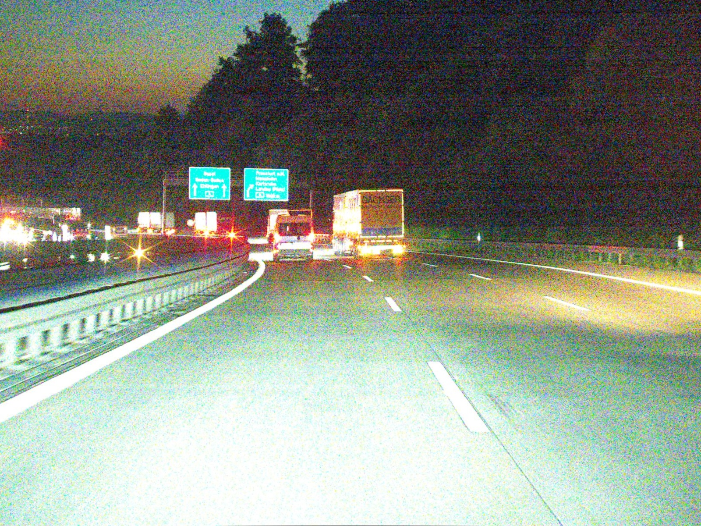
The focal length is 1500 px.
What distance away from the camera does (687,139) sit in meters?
75.7

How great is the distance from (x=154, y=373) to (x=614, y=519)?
895 cm

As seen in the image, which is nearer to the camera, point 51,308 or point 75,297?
point 51,308

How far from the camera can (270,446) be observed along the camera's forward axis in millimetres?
10950

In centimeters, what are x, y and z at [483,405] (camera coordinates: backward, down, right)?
(-1358, 128, 120)

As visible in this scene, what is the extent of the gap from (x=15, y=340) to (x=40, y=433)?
13.2 feet

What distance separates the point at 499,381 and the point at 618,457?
5.41m

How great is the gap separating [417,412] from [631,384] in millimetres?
3510

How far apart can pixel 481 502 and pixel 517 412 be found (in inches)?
176

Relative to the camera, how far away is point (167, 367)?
17.2 meters

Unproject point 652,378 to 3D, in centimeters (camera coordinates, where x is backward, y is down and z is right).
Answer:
(-1631, 125, 328)

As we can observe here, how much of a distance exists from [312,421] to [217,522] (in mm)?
4440

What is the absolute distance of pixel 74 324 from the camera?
60.2ft

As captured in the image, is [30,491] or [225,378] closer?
[30,491]

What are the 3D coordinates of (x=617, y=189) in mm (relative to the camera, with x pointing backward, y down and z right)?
(-79929, -3905, 14187)

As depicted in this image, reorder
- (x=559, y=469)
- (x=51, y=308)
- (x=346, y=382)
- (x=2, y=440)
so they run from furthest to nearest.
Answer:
1. (x=51, y=308)
2. (x=346, y=382)
3. (x=2, y=440)
4. (x=559, y=469)

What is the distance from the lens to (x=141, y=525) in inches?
310

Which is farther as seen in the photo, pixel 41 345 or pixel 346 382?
pixel 41 345

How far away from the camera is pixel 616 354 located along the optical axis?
19289mm

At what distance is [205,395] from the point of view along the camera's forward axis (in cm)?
1425

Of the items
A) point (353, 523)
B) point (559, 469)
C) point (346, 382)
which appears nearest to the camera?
point (353, 523)

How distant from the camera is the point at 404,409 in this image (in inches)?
524

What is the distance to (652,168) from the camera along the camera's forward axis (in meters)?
71.9
